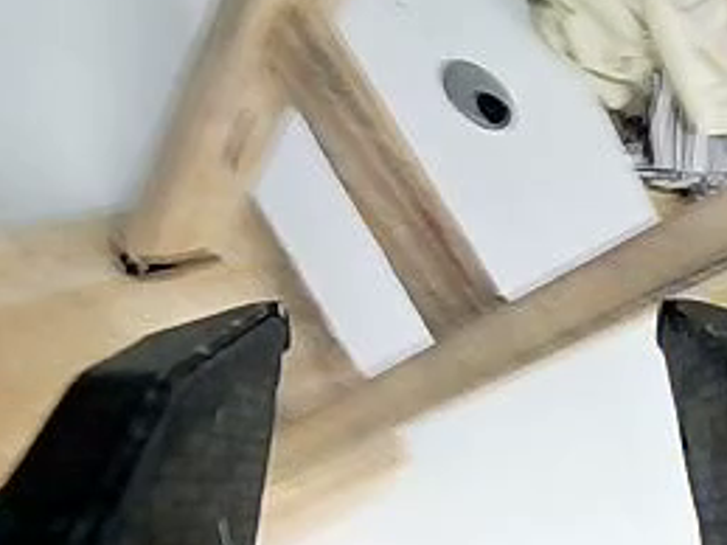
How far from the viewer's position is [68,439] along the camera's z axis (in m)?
0.069

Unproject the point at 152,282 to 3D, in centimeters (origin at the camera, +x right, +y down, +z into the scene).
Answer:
(-8.1, 0.4, 34.3)

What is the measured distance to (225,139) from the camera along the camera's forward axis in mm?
289

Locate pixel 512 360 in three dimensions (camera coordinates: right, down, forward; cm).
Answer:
(3.5, 2.1, 19.7)

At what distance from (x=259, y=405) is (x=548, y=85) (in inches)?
21.28

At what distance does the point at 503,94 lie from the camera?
22.18 inches

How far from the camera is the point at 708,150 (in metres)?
0.612

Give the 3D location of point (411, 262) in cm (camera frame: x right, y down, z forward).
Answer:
(1.3, -0.3, 21.9)

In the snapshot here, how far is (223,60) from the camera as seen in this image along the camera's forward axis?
0.856 feet

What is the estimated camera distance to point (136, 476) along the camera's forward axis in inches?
2.54

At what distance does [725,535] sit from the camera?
77mm

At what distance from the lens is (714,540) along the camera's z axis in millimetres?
81

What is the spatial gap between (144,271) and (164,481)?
284mm

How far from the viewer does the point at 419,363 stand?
0.222 metres
